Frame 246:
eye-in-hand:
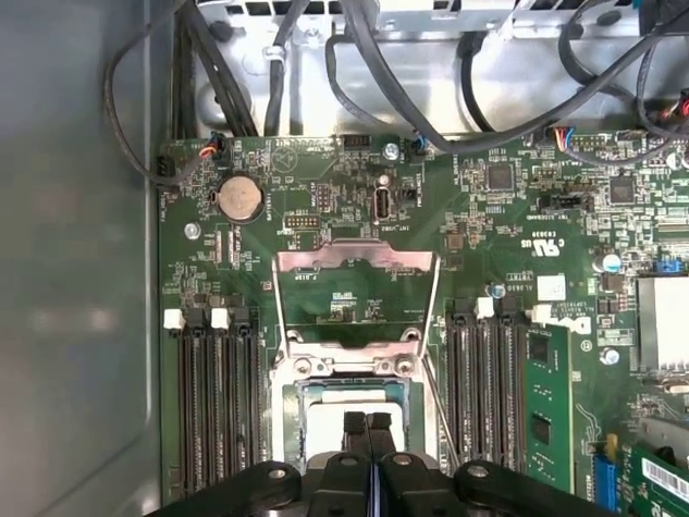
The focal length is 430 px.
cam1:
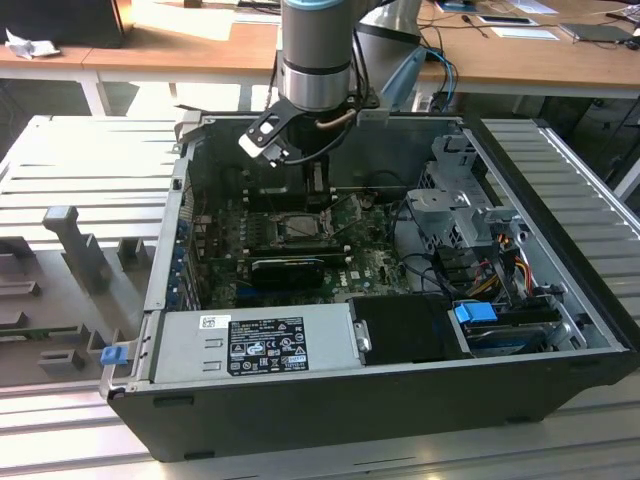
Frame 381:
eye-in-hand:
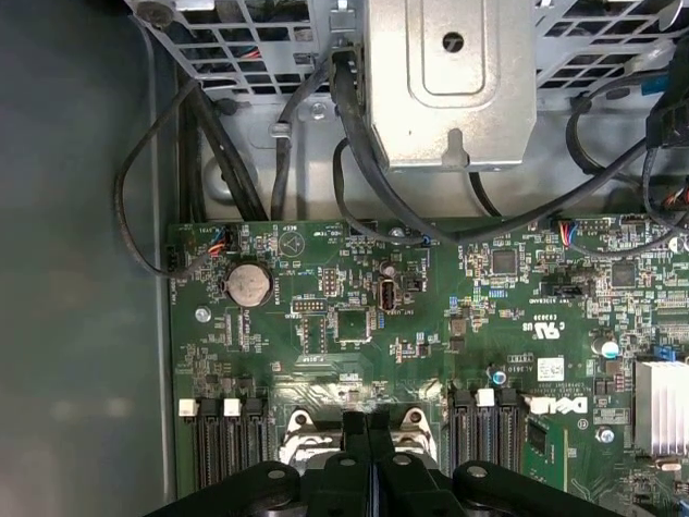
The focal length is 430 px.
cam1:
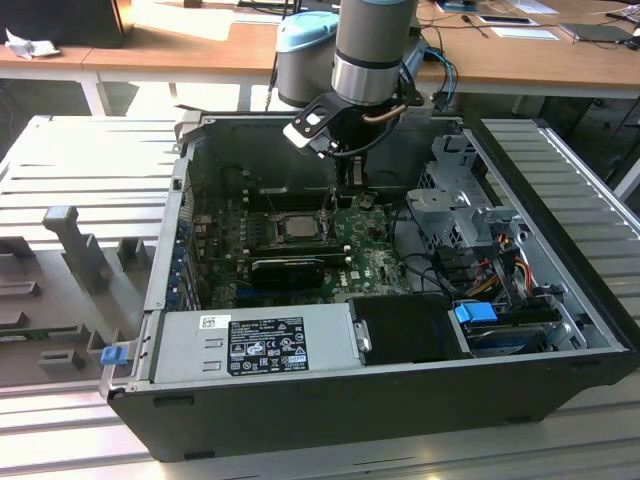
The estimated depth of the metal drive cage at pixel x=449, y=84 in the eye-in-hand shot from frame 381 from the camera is 12.5 centimeters.
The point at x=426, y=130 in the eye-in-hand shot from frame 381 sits 12.5 centimeters from the camera.
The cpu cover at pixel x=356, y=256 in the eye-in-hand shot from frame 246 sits 19.9 centimeters from the camera.
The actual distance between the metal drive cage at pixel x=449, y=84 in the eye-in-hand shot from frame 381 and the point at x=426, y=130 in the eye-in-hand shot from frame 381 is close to 1.5 centimeters.
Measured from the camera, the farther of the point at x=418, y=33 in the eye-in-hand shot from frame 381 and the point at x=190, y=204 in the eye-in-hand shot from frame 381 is the point at x=190, y=204 in the eye-in-hand shot from frame 381.
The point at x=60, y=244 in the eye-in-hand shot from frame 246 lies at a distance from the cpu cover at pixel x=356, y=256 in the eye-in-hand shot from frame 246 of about 11.5 centimeters.
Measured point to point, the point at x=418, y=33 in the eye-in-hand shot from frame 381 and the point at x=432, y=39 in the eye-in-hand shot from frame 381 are 0.4 centimeters apart.
